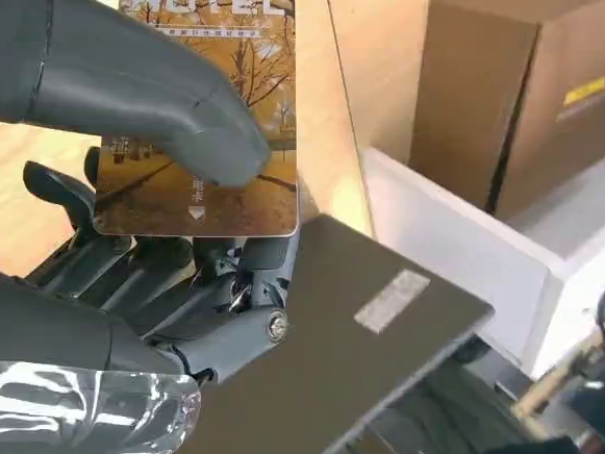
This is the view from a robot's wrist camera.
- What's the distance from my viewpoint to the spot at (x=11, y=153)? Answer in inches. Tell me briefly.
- Around 11.8 inches.
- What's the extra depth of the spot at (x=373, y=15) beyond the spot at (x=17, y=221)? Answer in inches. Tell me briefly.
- 3.5 inches.
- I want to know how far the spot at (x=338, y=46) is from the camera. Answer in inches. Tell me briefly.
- 16.5 inches, roughly.
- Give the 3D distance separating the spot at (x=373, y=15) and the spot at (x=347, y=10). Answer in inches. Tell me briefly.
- approx 1.3 inches
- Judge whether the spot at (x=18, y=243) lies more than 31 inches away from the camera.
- Nope.
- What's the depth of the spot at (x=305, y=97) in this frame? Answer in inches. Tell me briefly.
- 16.9 inches, roughly.
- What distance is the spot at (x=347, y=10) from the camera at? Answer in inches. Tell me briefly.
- About 15.8 inches from the camera.
